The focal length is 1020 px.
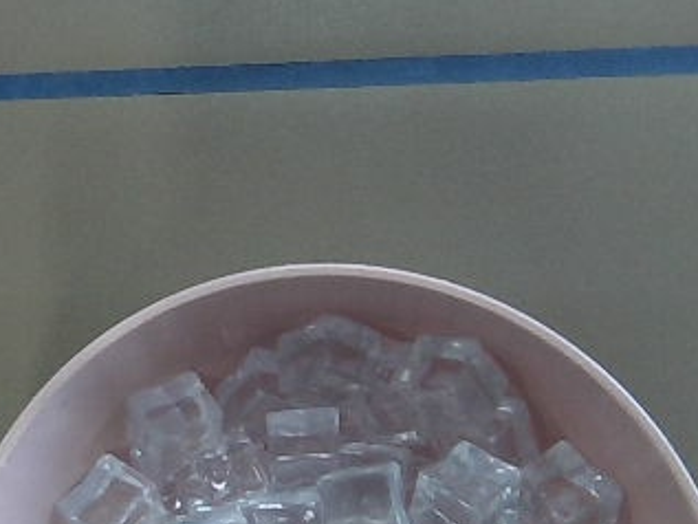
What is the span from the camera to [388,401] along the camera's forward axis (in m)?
0.31

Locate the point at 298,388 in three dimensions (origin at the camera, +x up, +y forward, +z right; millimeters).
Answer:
(-39, 313, -16)

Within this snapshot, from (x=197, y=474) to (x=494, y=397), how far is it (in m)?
0.09

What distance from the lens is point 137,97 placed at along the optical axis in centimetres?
37.8

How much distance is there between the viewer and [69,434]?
0.944 feet

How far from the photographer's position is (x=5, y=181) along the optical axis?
0.37m

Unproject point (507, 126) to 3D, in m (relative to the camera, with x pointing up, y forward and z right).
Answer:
(0.047, 0.376, 0.055)

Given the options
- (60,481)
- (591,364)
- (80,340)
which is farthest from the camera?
(80,340)

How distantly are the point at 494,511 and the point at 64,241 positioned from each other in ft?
0.60

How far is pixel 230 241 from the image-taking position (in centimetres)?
37.0

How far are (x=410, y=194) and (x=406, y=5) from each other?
0.07 metres

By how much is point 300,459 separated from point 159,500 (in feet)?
0.15

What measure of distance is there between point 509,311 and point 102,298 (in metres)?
0.16

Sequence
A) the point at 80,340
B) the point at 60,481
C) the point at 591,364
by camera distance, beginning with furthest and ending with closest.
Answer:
the point at 80,340 > the point at 60,481 > the point at 591,364

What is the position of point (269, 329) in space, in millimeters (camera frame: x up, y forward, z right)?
(-20, 305, -24)

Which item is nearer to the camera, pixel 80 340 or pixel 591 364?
pixel 591 364

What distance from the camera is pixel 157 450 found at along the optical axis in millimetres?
313

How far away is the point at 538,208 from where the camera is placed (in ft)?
1.22

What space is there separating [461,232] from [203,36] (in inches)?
4.70

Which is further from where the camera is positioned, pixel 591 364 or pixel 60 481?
pixel 60 481

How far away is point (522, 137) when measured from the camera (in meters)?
0.38

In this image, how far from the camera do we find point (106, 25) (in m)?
0.38

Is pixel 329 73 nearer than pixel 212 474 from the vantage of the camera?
No
